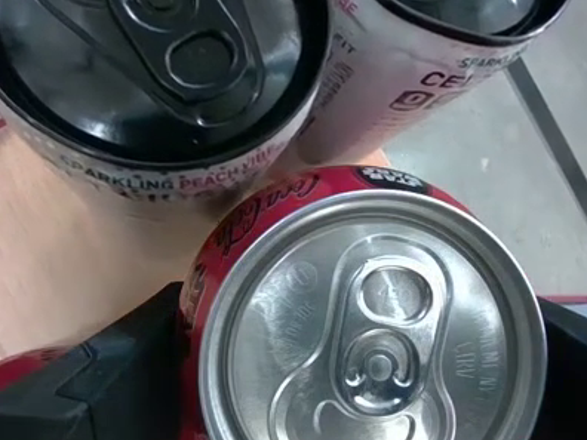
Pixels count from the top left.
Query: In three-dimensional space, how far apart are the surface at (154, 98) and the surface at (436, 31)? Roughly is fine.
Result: approximately 2 in
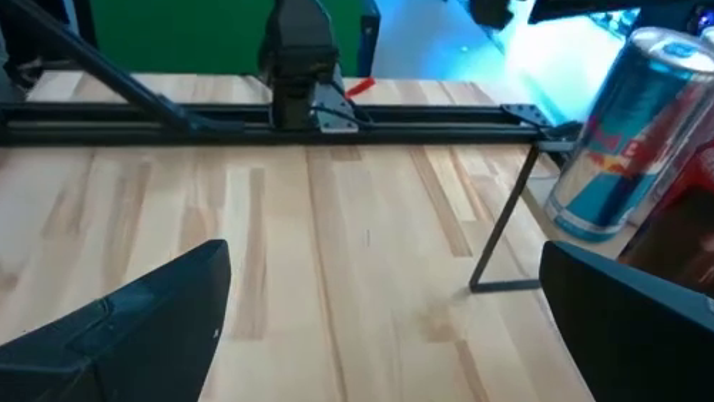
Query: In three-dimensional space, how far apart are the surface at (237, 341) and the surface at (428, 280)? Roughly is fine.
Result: approximately 8 in
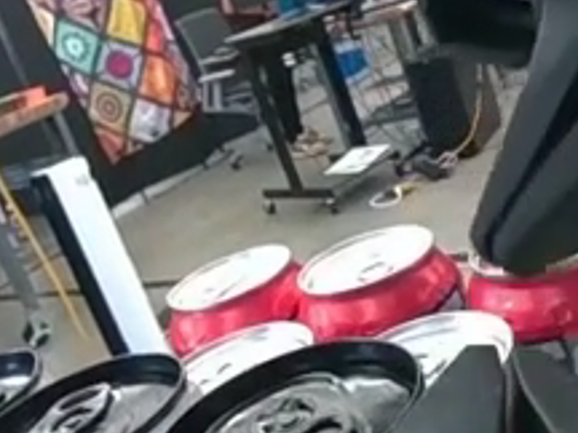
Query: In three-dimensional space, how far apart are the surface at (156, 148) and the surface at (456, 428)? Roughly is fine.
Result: approximately 227 in
